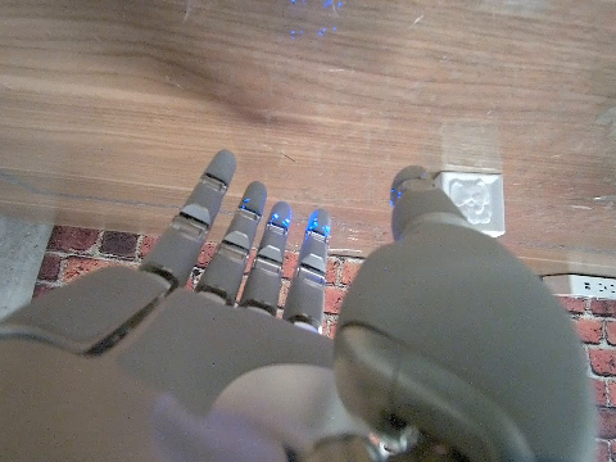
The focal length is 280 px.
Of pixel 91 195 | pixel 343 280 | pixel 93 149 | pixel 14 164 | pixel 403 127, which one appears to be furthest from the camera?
pixel 343 280

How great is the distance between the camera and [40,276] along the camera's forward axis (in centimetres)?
58.3

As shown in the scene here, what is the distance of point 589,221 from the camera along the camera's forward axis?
0.382 m

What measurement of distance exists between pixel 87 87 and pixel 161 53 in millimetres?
70

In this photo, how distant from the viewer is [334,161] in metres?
0.261

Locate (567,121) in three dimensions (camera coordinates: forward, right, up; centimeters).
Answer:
(20.2, 16.5, 6.4)

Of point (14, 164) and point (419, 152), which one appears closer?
point (419, 152)

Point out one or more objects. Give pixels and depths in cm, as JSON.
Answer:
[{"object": "box", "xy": [474, 200], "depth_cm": 26.4}]

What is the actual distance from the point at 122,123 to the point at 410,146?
0.751ft

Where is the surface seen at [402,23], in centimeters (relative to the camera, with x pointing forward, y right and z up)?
(13.8, 4.2, 8.8)

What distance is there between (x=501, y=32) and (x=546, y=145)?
123mm

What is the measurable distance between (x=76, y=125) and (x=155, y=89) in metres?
0.101

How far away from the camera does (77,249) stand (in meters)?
0.607

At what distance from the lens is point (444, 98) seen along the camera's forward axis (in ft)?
0.601

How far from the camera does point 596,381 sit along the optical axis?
2.552 feet

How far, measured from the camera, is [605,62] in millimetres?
158

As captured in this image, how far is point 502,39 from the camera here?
5.74 inches

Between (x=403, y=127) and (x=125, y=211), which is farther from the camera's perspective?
(x=125, y=211)
